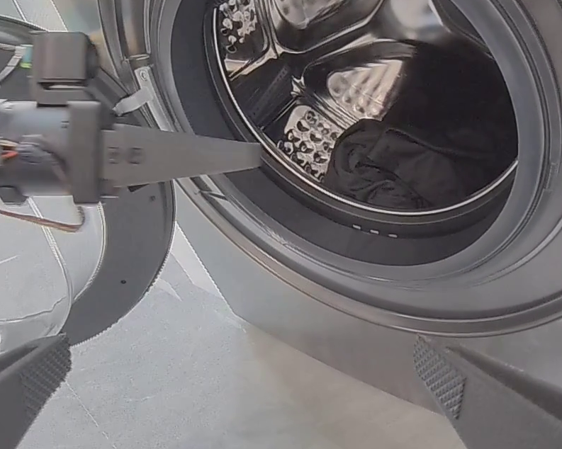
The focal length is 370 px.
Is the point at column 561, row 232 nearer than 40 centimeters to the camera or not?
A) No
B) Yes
B
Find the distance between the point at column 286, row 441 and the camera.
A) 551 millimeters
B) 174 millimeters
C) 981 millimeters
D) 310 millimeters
A
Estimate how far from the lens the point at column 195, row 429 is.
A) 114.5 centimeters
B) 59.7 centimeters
B
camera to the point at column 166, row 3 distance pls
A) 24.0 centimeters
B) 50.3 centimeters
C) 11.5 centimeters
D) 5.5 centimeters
A
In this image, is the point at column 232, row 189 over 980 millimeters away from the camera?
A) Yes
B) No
B
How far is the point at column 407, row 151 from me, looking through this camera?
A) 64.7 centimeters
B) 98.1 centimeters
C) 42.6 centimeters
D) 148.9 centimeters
C
